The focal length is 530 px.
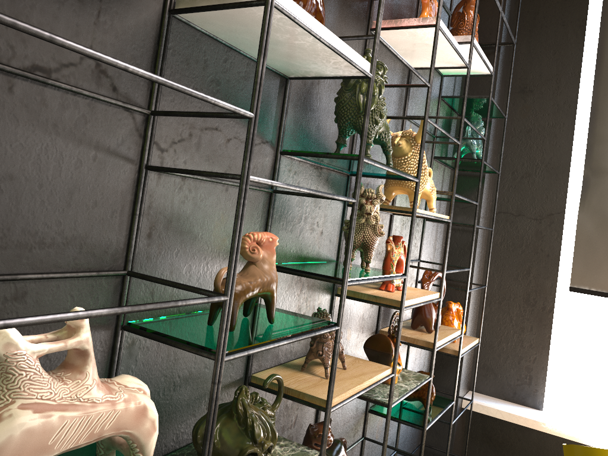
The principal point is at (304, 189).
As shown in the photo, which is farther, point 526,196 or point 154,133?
point 526,196

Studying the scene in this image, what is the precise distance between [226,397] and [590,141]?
2788 millimetres

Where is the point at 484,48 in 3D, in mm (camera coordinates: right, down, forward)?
(1130, -885, 3282)

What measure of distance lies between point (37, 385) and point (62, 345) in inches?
2.4

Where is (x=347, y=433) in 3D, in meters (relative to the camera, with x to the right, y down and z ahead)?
(0.18, 1.02, 2.19)

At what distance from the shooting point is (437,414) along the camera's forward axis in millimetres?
2406

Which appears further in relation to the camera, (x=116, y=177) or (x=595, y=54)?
(x=595, y=54)

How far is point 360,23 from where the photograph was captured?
1.93 meters

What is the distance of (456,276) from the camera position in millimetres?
3221

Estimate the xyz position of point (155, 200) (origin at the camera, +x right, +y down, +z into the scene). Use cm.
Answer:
(-32, 2, 114)

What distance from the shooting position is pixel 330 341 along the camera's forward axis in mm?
1594

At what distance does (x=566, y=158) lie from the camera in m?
3.26

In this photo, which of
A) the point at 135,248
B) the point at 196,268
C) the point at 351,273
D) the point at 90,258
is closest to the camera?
the point at 90,258

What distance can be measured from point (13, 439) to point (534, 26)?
3609mm

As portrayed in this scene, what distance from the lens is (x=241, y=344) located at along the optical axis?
104cm

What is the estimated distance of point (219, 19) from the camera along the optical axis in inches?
44.4

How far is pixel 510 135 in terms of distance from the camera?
3.43m

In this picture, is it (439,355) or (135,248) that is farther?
(439,355)

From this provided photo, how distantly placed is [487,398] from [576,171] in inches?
62.0

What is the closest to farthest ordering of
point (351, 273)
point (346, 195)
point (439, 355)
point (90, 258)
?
point (90, 258) → point (351, 273) → point (346, 195) → point (439, 355)

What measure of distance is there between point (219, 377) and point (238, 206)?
31 cm

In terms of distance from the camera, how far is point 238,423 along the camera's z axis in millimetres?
1088

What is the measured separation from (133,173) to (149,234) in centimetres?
14
